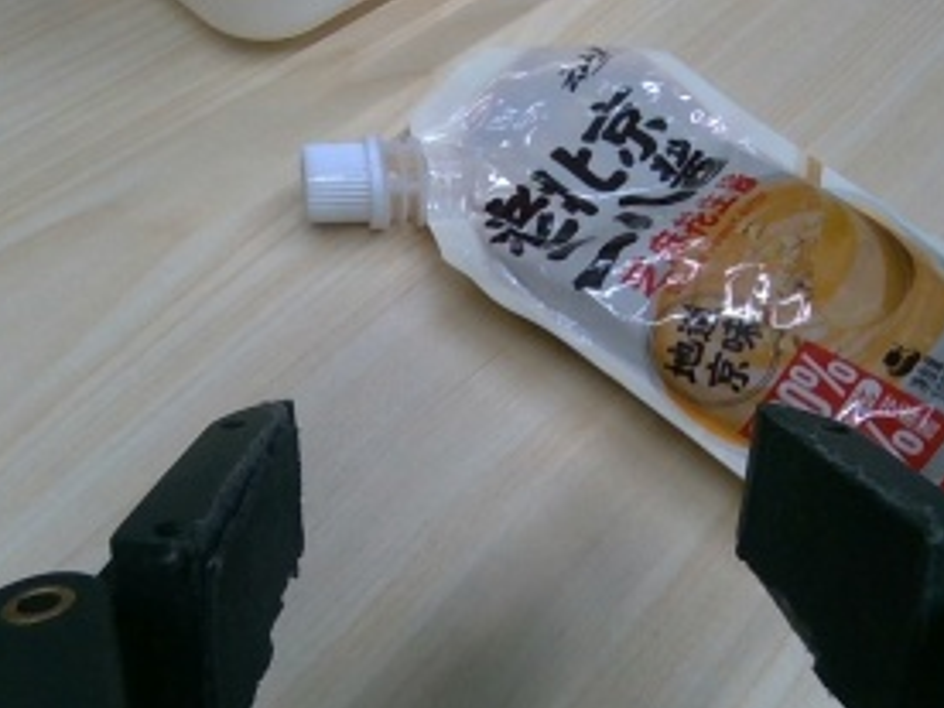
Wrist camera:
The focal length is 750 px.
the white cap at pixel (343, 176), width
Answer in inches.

The estimated width of the white cap at pixel (343, 176) is 0.7 inches.

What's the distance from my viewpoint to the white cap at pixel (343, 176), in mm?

The depth of the white cap at pixel (343, 176) is 163 millimetres.

